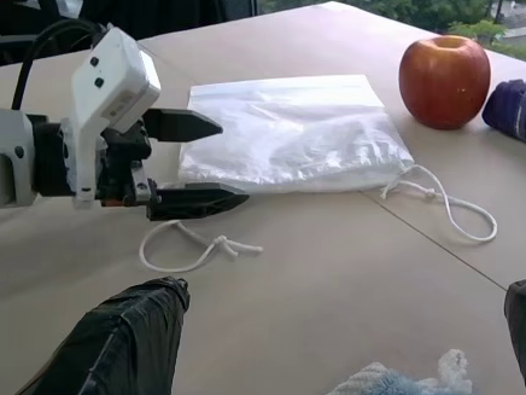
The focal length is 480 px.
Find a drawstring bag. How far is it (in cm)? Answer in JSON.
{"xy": [298, 134], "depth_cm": 45.5}
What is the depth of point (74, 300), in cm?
30.2
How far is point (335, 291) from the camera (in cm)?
30.2
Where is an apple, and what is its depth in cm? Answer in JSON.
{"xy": [443, 70], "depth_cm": 43.3}
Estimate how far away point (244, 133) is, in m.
0.45
